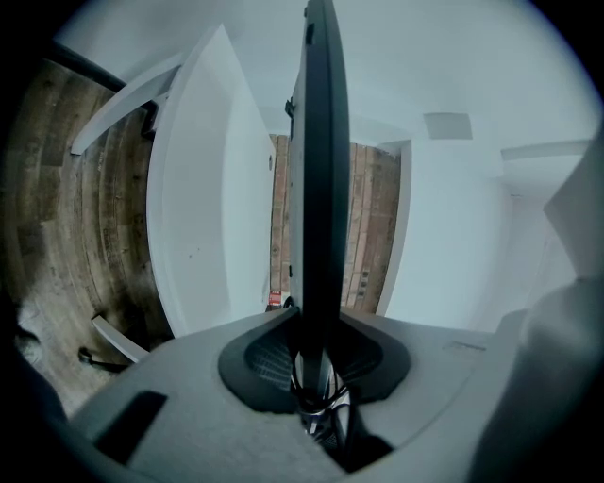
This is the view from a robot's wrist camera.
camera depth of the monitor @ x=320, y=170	0.060 m
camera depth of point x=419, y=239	0.655 m
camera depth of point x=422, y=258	0.679 m
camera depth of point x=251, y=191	0.422 m
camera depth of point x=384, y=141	0.634 m
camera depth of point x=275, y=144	0.674 m
